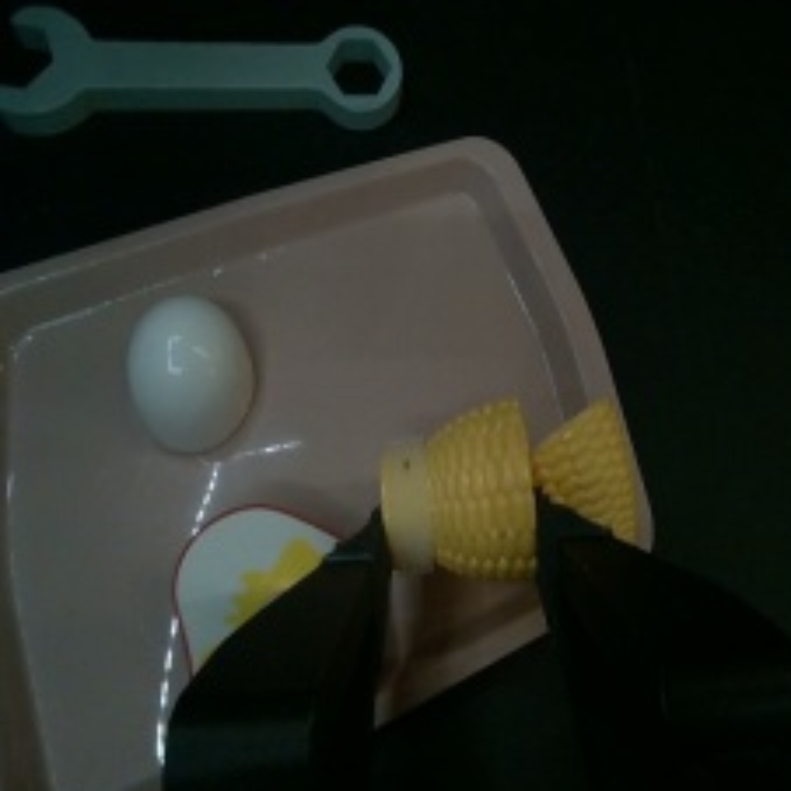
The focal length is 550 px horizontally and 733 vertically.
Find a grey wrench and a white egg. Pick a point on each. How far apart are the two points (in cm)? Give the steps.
Grey wrench: pixel (85, 75), depth ≈ 21.3 cm
White egg: pixel (190, 376), depth ≈ 17.2 cm
Difference in the image plane ≈ 11.2 cm
Depth difference = 21.3 - 17.2 = 4.1 cm
Total distance = √(difference in the image plane² + depth difference²) = √(11.2² + 4.1²) = 11.9 cm
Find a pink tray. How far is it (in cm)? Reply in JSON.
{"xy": [376, 306], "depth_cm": 21.1}
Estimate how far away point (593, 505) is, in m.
0.165
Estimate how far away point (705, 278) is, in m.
0.238
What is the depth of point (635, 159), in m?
0.252
